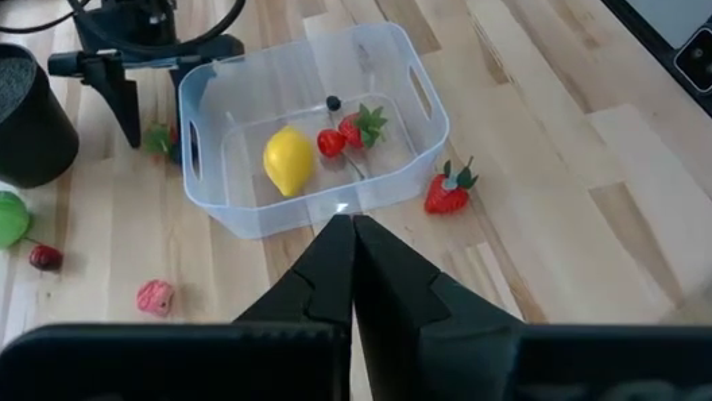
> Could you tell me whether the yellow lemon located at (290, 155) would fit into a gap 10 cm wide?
Yes.
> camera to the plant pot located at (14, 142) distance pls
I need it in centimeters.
Approximately 37.4 cm.
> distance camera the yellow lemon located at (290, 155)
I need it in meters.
Approximately 0.358 m.
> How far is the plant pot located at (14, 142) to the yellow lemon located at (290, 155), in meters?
Approximately 0.241 m.
